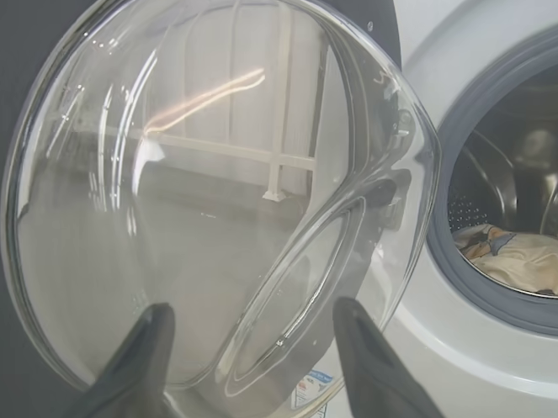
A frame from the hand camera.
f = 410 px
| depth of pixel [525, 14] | 40 centimetres |
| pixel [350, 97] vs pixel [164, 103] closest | Pixel [164, 103] |
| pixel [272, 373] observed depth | 24 centimetres |
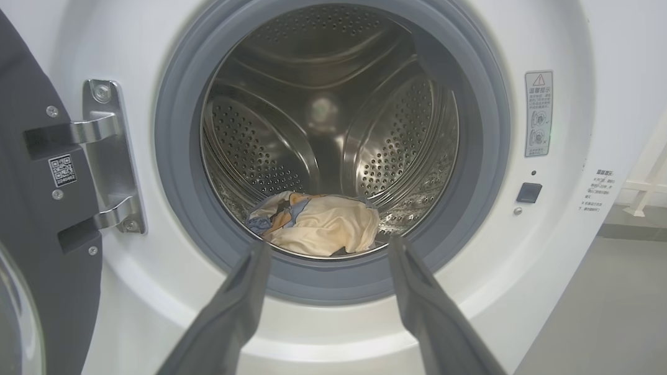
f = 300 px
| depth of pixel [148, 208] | 28 centimetres |
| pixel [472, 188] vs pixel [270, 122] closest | Pixel [472, 188] |
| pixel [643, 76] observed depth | 25 centimetres |
